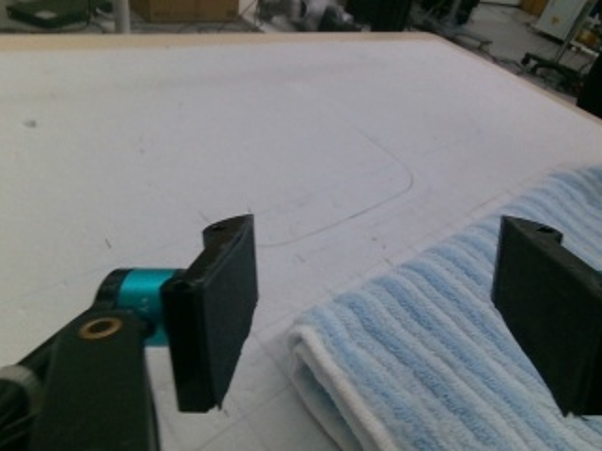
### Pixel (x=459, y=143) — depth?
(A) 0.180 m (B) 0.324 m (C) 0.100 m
B

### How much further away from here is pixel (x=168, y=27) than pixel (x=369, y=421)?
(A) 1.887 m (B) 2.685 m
A

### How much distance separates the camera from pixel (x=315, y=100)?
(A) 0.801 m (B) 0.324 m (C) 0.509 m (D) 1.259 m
B

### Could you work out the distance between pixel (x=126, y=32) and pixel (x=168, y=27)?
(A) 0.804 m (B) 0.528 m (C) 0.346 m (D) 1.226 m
C

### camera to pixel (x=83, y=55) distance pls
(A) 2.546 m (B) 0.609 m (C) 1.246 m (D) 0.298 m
D

